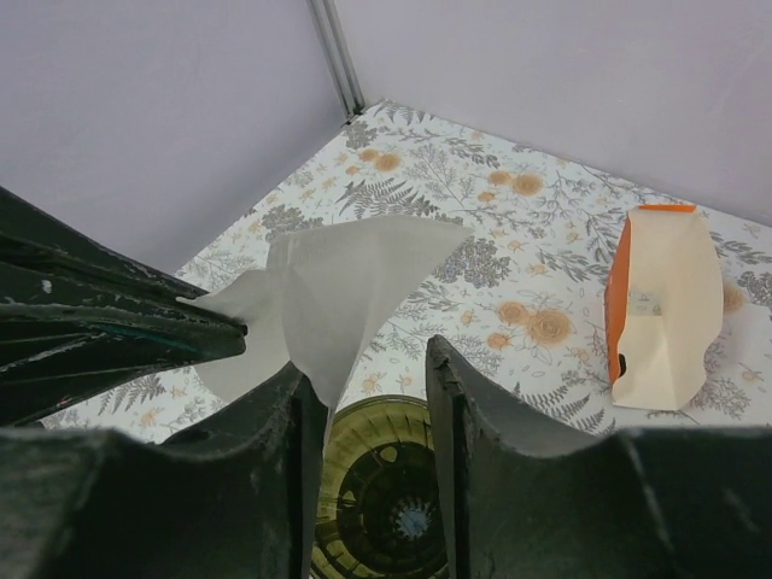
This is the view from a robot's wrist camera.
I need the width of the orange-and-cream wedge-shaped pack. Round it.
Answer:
around 10 centimetres
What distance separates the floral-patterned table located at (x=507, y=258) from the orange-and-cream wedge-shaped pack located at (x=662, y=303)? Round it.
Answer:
around 17 centimetres
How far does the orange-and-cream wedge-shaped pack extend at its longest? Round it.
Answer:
around 19 centimetres
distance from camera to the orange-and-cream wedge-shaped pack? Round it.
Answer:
around 47 centimetres
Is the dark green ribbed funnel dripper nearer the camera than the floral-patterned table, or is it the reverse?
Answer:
the dark green ribbed funnel dripper
